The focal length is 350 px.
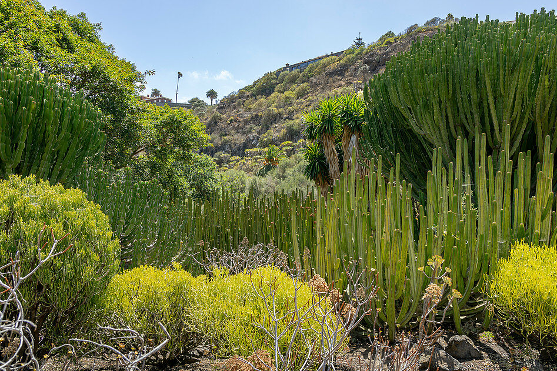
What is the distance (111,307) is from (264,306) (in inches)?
47.0

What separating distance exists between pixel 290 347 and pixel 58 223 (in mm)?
1825

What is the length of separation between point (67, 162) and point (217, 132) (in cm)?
5411

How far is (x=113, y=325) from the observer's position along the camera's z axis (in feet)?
8.72

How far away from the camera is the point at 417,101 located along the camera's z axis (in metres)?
4.80

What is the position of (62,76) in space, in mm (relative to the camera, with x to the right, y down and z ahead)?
(-6189, -3136, 10144)

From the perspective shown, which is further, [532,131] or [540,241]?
[532,131]

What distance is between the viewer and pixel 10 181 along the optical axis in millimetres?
2877

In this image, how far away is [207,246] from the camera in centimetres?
581

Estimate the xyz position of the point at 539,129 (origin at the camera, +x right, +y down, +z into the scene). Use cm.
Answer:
(311, -67, 409)

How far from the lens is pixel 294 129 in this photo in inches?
1721

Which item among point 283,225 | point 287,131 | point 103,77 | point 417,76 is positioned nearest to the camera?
point 417,76

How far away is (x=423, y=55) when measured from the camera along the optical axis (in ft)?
15.7

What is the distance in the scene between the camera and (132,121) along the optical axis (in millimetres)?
11724

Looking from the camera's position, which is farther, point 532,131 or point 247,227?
point 247,227

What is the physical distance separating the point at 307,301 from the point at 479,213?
1771 mm

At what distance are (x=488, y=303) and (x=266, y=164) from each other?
89.3 feet

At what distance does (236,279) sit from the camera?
261 centimetres

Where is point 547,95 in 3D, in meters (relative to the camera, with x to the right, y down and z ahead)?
(3.11, -1.04, 3.96)

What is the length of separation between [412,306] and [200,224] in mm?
4545

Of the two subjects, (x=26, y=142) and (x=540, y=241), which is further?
(x=26, y=142)

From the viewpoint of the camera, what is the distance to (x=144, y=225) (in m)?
4.41

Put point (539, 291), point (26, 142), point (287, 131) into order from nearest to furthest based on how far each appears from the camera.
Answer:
point (539, 291)
point (26, 142)
point (287, 131)
